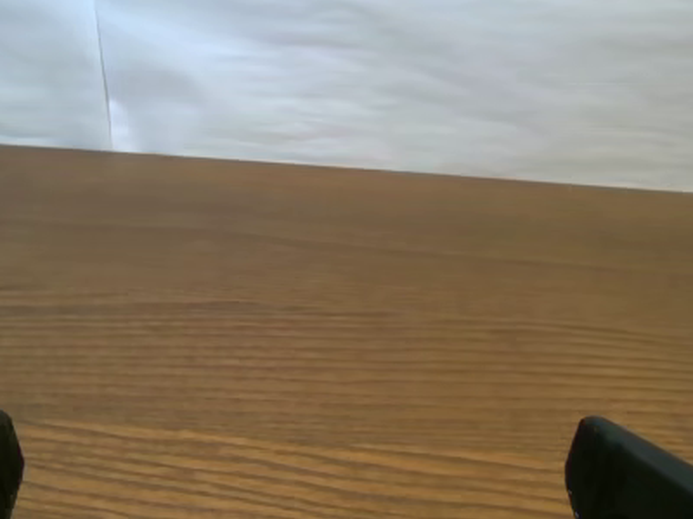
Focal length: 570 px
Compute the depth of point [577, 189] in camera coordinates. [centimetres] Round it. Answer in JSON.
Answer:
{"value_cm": 65}
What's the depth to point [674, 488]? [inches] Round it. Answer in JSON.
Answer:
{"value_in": 3}
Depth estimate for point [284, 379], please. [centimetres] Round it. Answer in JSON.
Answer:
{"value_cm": 35}
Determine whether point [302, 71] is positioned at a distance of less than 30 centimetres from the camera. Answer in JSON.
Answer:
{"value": false}
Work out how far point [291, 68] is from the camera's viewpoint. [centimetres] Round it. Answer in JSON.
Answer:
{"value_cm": 58}
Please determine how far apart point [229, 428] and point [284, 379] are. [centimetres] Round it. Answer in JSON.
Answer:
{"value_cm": 5}
